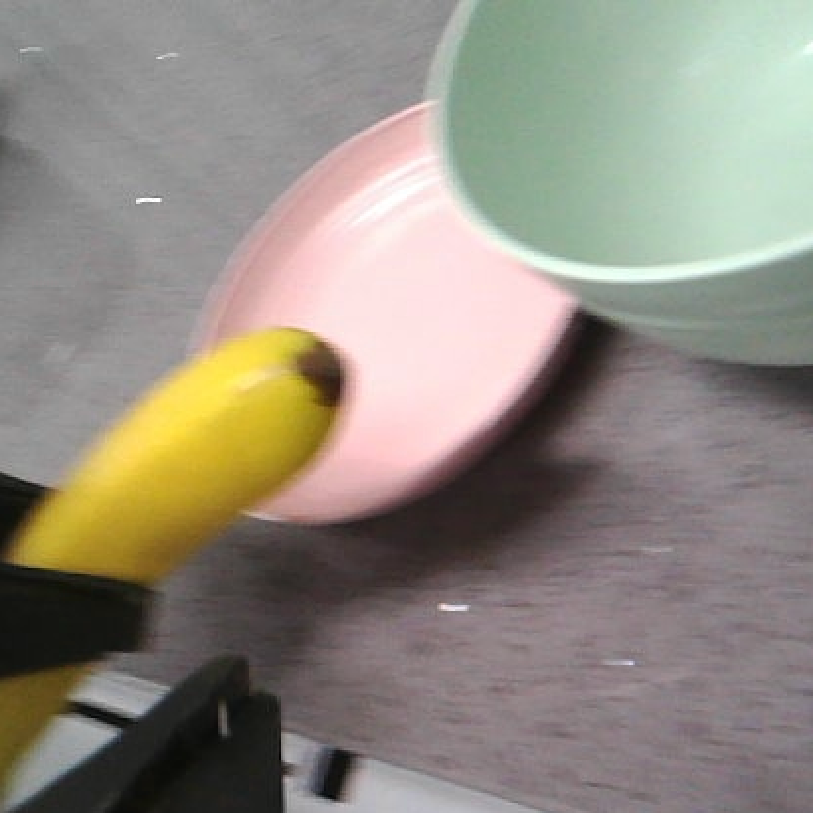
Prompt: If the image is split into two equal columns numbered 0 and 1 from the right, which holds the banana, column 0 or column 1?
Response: column 1

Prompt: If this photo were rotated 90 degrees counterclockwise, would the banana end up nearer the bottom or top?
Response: bottom

